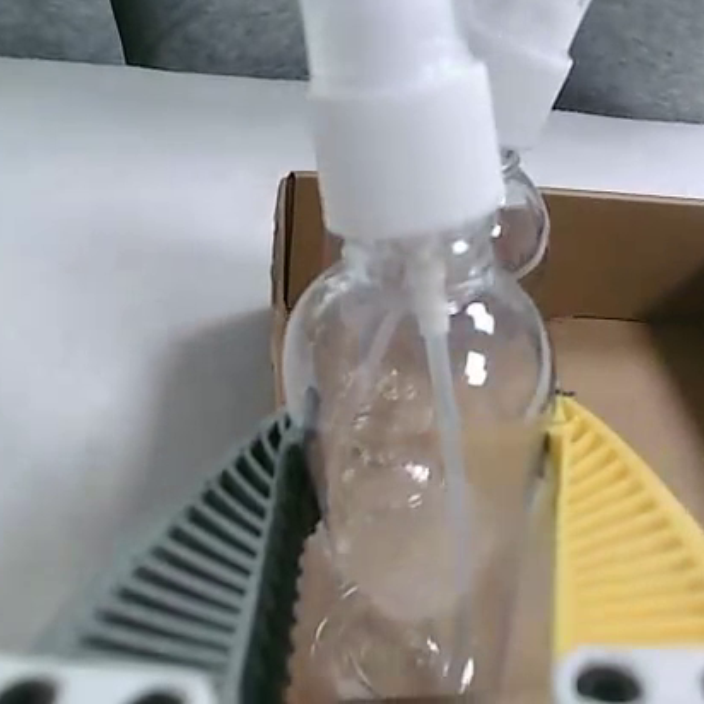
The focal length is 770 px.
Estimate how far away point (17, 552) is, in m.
0.187
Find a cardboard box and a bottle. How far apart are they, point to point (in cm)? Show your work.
Cardboard box: at (696, 335), depth ~ 30.1 cm
Bottle: at (419, 366), depth ~ 10.5 cm
Offset in the image plane ~ 10.9 cm
Depth offset = 30.1 - 10.5 = 19.6 cm
Total distance = sqrt(offset in the image plane**2 + depth offset**2) = sqrt(10.9**2 + 19.6**2) = 22.4 cm
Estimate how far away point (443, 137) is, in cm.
9.4
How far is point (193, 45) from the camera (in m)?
0.440
